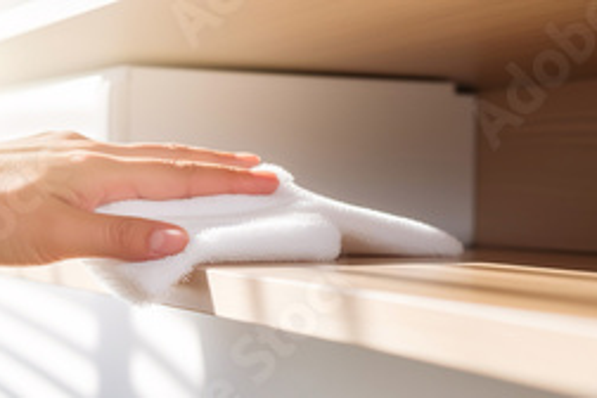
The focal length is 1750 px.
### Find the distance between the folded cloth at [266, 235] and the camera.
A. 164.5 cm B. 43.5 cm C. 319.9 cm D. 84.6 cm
D.

